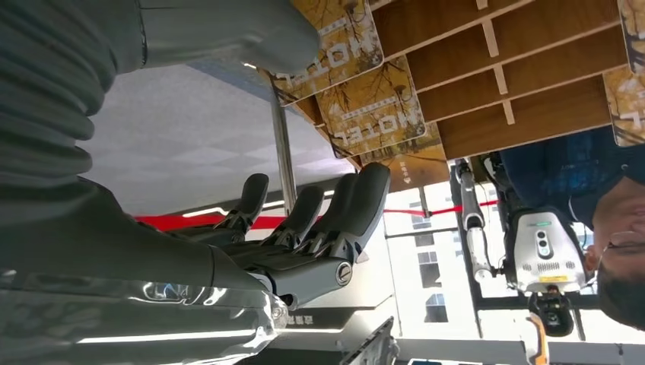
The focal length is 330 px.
<question>Okay, the spot at (434, 166) versus the spot at (376, 77): which one's closer to the camera? Reply in plain English.</question>
<answer>The spot at (376, 77) sits closer.</answer>
<question>How much further from the lens than the spot at (603, 116) is the spot at (509, 317) (millimetres)? Reply in plain English.</question>
<answer>I'd say 4762 mm.</answer>
<question>How far is the spot at (434, 166) located from the spot at (603, 116) (millimetres)? Reply in plain English.</question>
<answer>It comes to 87 mm.</answer>
<question>What's the depth of the spot at (344, 144) in this frame (millimetres)? Reply in plain English.</question>
<answer>Somewhere near 189 mm.</answer>
<question>Judging from the image, how far is the spot at (581, 270) from the spot at (417, 36) (millimetres)? Reply in plain English.</question>
<answer>~1824 mm</answer>
<question>Determine whether the spot at (417, 36) is positioned at a distance of less than 78 mm from the camera. Write 1 for yes and 0 for no.</question>
<answer>0</answer>
<question>how far apart the spot at (344, 144) and the spot at (509, 317)
[millimetres] Reply in plain English.</question>
<answer>Close to 5887 mm.</answer>
